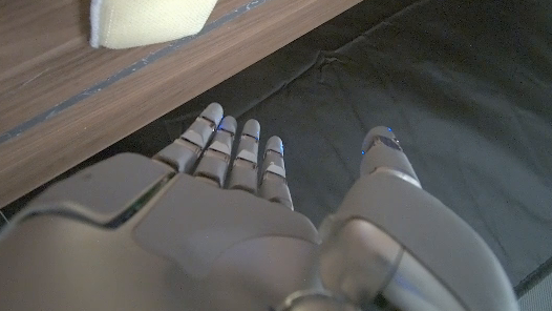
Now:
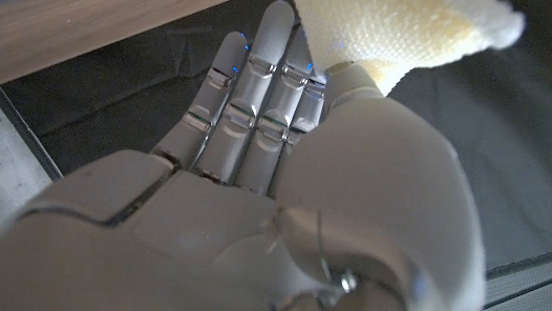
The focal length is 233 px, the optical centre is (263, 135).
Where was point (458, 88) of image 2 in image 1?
[422, 112]
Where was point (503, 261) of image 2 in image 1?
[532, 265]
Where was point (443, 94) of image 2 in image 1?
[412, 119]
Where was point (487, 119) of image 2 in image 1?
[456, 131]
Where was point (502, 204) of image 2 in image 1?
[503, 205]
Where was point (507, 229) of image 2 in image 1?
[519, 229]
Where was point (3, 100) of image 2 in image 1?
[1, 221]
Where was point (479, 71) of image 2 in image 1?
[433, 95]
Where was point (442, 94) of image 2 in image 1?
[411, 119]
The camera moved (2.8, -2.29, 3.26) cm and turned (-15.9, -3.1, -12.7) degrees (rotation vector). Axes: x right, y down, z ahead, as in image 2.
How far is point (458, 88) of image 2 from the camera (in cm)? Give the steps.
In image 1: (422, 112)
Lens distortion: small
Corrected for the turn = (422, 112) rotated by (15.9, 3.1, 12.7) degrees = (458, 83)
Disparity in y = 83 − 88 = -5 px, too small to triangulate
Depth ≈ 52.1 cm
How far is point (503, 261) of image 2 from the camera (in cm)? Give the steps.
In image 1: (532, 265)
Lens distortion: small, but non-square pixels can throw off triangulation
Depth ≈ 64.8 cm
